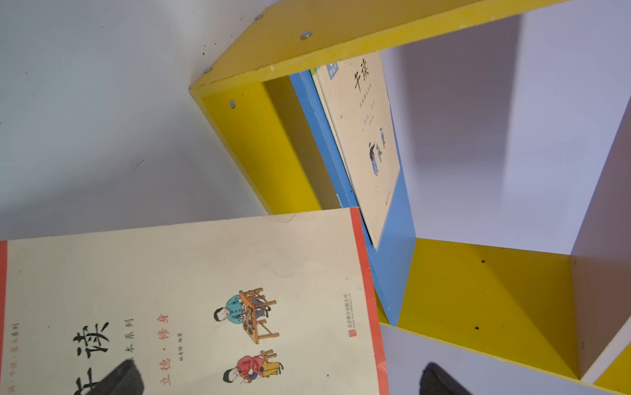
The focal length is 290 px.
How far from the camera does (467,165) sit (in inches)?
28.52

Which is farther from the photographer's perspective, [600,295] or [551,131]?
[551,131]

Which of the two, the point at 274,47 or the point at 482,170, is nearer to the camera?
the point at 274,47

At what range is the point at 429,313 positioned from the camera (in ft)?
1.84

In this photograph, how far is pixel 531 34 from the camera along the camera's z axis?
50.5cm

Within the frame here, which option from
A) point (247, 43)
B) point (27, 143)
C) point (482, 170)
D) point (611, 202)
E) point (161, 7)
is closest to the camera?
point (27, 143)

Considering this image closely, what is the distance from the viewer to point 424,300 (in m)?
0.58

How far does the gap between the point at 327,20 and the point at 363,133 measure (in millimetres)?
123

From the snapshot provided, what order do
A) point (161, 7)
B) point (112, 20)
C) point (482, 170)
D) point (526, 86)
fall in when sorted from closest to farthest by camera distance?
point (112, 20)
point (161, 7)
point (526, 86)
point (482, 170)

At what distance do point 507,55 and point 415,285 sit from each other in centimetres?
41.4

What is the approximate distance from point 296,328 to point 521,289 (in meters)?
0.49

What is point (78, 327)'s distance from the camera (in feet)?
0.50

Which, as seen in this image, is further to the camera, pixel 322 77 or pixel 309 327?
pixel 322 77

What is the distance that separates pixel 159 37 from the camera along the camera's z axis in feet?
0.93

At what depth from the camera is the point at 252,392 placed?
0.612 ft

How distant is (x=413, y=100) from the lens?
643 millimetres

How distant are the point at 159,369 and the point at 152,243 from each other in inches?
2.92

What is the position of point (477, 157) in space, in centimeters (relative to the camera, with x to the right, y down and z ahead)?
(35.6, -8.2, 69.8)

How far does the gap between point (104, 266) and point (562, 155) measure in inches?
30.88

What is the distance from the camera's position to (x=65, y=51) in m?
0.21

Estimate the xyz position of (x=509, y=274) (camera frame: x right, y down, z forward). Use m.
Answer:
(0.344, 0.131, 0.562)

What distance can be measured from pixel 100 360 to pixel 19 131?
16.7cm

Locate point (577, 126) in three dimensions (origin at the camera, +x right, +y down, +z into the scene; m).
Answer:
(0.467, -0.118, 0.589)
